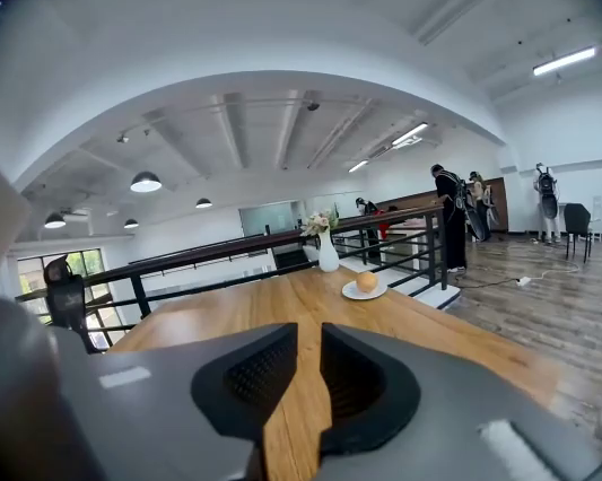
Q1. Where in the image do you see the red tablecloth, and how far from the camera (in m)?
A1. This photo doesn't show any red tablecloth.

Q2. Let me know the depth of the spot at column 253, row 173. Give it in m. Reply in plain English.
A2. The camera is separated from the spot at column 253, row 173 by 6.74 m.

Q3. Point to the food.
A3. column 366, row 282

